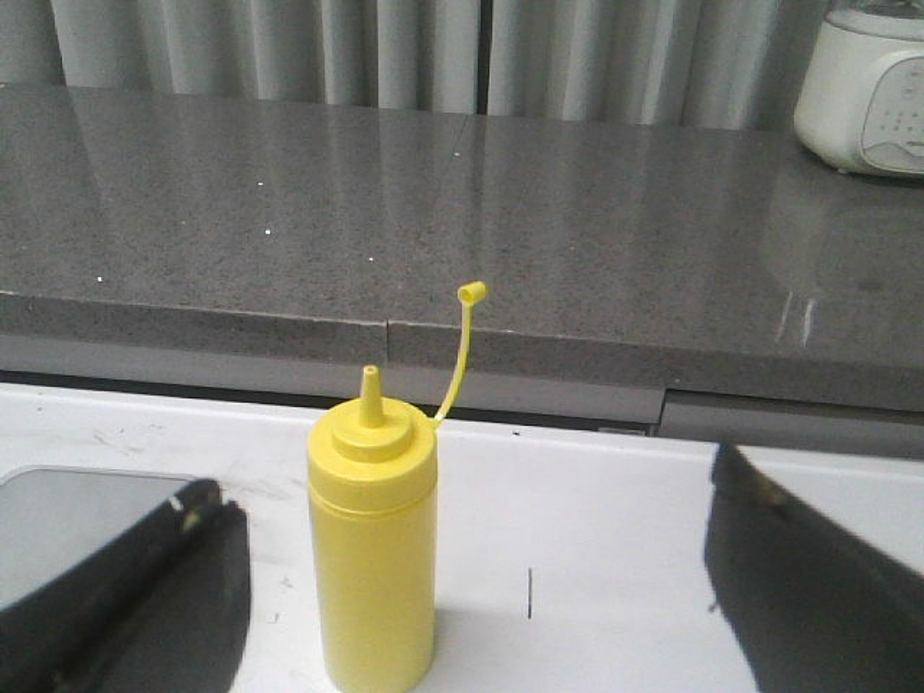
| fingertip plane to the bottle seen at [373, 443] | 18 centimeters. |
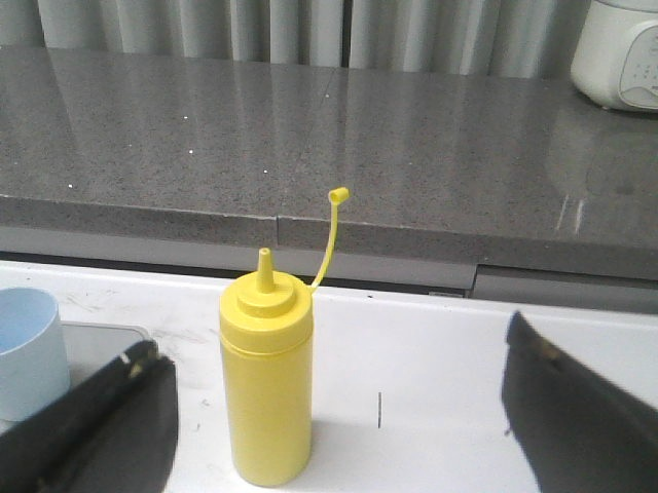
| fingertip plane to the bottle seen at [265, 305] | 18 centimeters. |
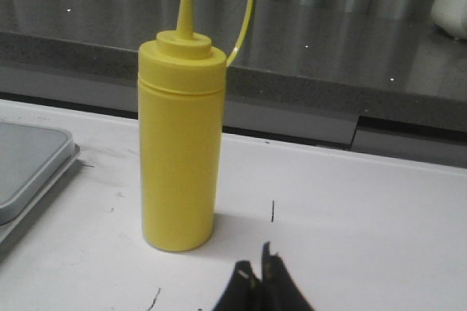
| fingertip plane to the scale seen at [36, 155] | 26 centimeters. |
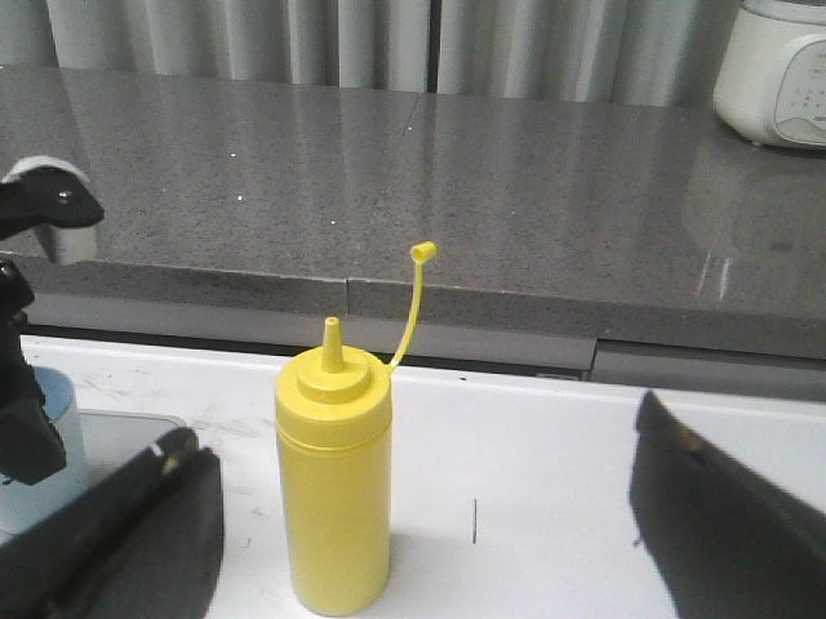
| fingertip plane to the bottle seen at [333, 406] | 17 centimeters. |
